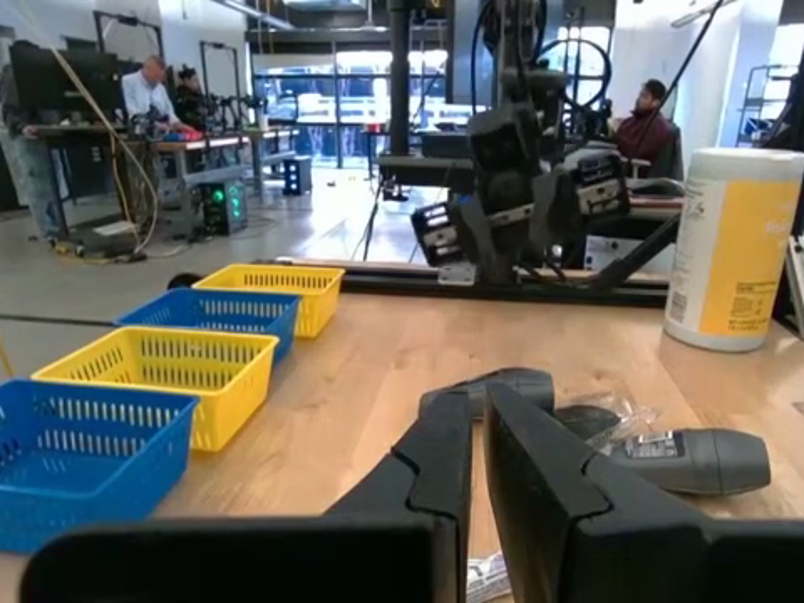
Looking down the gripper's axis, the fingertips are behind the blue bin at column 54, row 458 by 9.2 inches.
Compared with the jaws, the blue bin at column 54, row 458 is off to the left.
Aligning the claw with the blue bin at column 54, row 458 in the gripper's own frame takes 10.9 inches left and 7.1 inches down.
